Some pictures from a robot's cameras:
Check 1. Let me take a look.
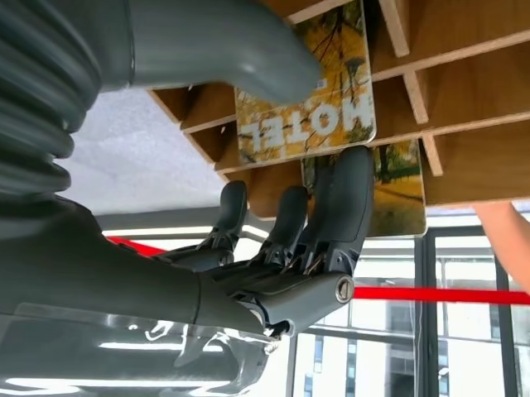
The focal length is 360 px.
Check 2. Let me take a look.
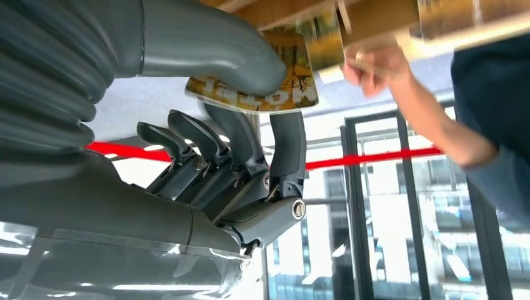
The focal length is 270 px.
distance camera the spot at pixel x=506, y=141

55.5 cm.

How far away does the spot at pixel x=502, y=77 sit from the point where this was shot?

57.0 cm.

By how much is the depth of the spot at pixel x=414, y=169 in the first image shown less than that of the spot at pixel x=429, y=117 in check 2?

39.4 cm.

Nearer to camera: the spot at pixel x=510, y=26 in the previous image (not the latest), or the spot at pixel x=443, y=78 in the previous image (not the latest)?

The spot at pixel x=510, y=26 in the previous image (not the latest).

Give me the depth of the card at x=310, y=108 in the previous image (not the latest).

11.5 cm.

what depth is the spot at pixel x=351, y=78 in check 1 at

10.6 cm.

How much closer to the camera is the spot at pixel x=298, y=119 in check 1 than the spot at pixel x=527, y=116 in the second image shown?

41.6 cm.

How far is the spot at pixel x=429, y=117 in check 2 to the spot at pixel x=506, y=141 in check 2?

18.4 cm.

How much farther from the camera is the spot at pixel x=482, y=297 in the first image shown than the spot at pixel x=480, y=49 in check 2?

38.4 cm.

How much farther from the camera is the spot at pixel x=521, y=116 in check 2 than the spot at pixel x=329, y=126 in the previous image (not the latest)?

42.9 cm.

